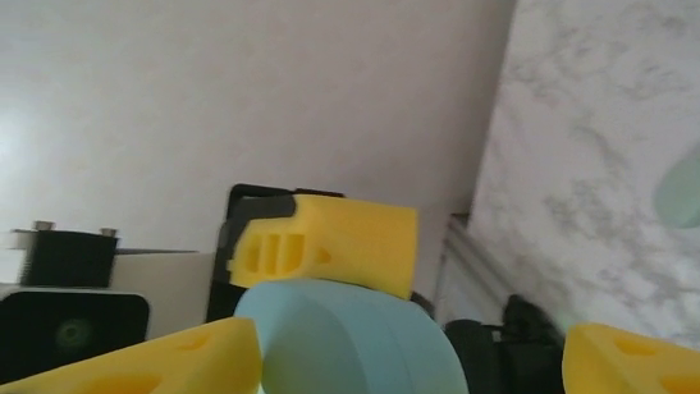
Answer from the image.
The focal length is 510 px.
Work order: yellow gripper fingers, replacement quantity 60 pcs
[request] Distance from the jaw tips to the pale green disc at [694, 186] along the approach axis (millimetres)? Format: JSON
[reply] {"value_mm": 274}
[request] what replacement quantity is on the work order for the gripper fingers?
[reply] 60 pcs
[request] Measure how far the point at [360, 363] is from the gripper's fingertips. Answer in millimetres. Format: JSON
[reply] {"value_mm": 18}
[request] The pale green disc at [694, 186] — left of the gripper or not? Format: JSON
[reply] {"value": false}
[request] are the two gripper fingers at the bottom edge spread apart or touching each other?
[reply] Spread apart
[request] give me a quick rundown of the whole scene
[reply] Two yellow gripper fingers come in at the bottom left and right, with a rounded pale blue-green object between them and a yellow and black part just behind it. Black equipment sits at the left against a plain pale background. A grey-veined marble-look surface fills the right side, with a pale green object partly cut off at the edge.
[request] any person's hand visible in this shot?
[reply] No, none visible
